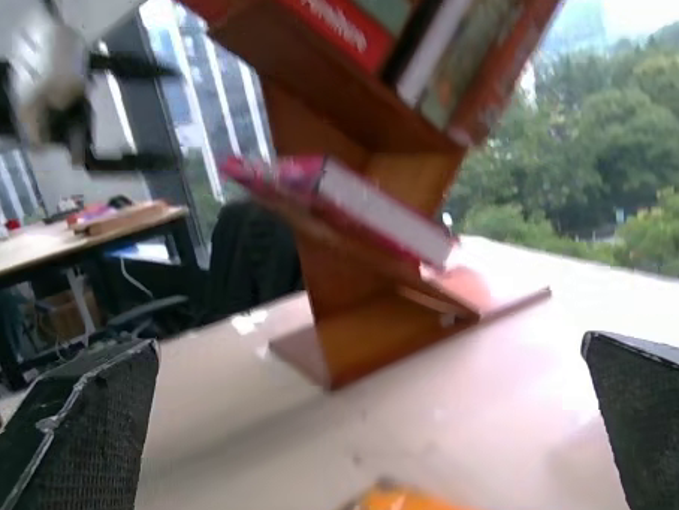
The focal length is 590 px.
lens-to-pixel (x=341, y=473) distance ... 15.0 inches
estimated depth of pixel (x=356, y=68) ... 18.7 inches
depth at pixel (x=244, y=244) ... 42.1 inches
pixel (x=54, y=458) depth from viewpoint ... 2.5 inches
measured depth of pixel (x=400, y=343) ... 21.6 inches
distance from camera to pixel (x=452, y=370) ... 19.0 inches
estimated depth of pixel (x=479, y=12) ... 19.6 inches
